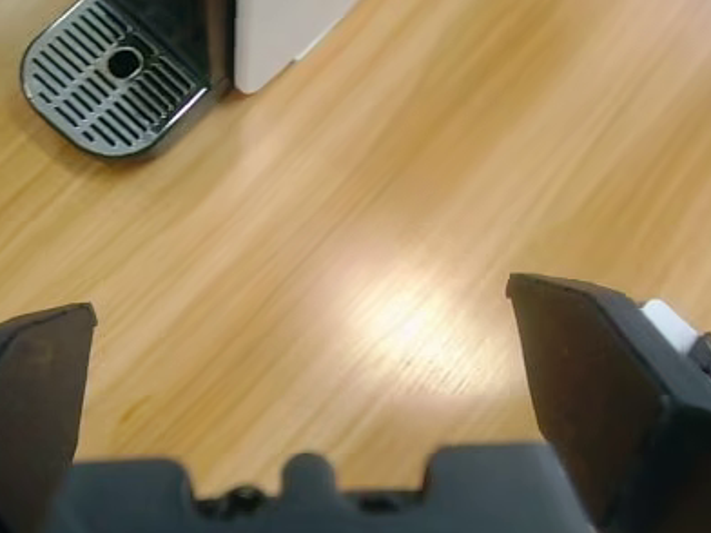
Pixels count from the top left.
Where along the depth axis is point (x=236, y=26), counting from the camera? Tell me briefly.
274 mm.
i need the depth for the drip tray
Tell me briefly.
Looks like 294 mm.
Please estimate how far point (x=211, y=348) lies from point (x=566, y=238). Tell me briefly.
About 238 mm.
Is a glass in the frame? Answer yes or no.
no
